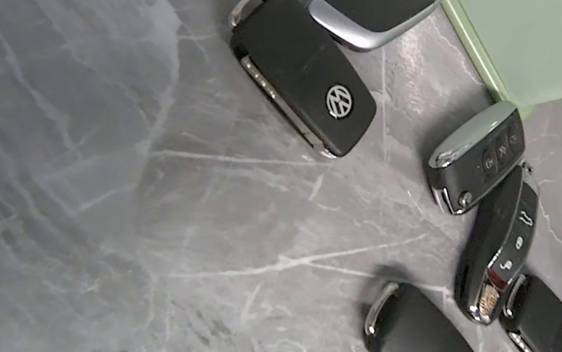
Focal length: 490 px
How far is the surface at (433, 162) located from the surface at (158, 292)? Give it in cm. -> In the real scene, the surface at (433, 162) and the surface at (158, 292) are separated by 12.4 cm, point to point.
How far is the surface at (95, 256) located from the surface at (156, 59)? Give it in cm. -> In the real scene, the surface at (95, 256) and the surface at (156, 59) are separated by 6.3 cm, point to point.
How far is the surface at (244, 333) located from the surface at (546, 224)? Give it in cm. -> In the real scene, the surface at (244, 333) and the surface at (546, 224) are separated by 19.0 cm, point to point.
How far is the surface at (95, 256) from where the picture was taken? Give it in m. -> Along the camera's viewing axis, the surface at (95, 256) is 0.169 m out.
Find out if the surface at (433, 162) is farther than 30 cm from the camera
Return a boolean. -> False
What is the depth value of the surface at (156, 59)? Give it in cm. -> The distance from the camera to the surface at (156, 59) is 17.7 cm.
